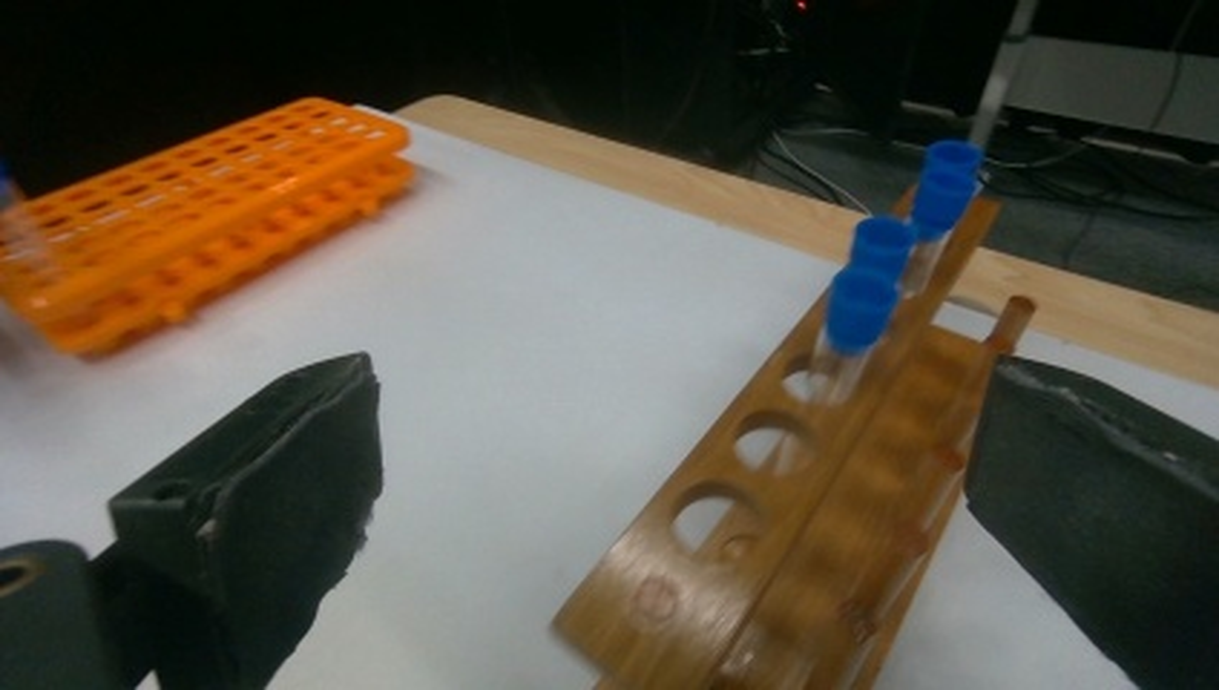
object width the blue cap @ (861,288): 1.4cm.
